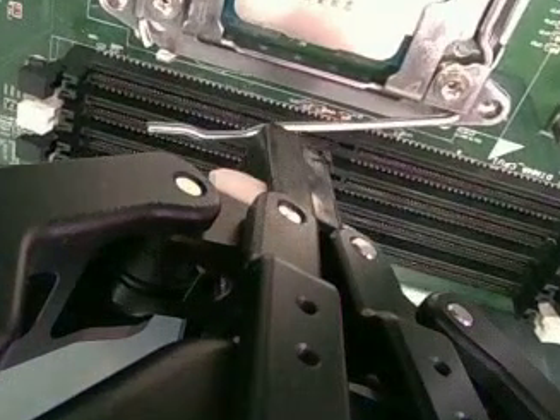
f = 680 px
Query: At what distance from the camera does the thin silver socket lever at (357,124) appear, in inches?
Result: That's 7 in.
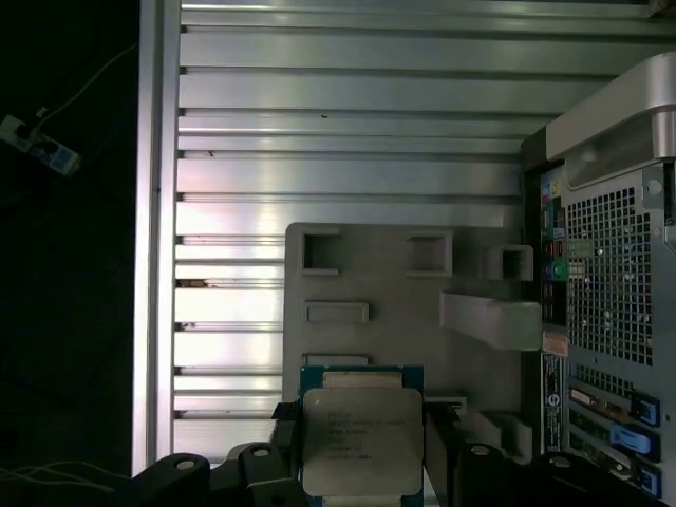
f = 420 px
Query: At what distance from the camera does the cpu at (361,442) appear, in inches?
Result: That's 6 in.
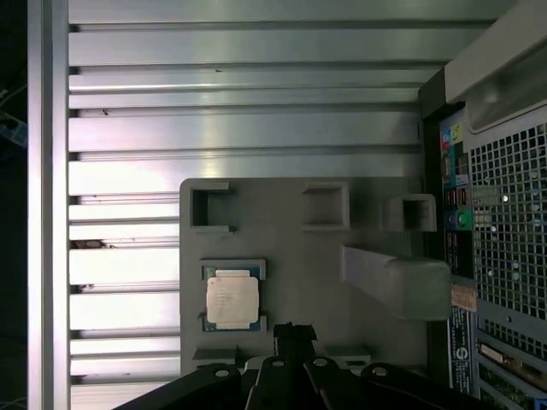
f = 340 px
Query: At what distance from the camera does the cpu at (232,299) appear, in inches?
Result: That's 11 in.
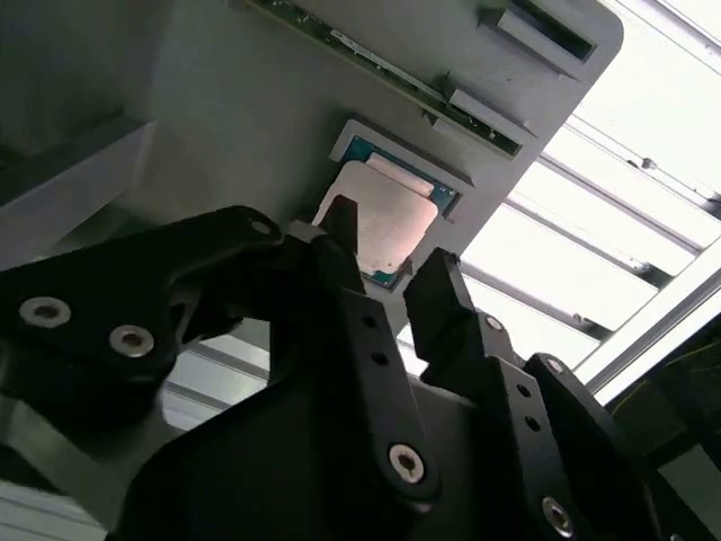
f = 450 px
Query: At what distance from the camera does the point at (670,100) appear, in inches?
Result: That's 7 in.
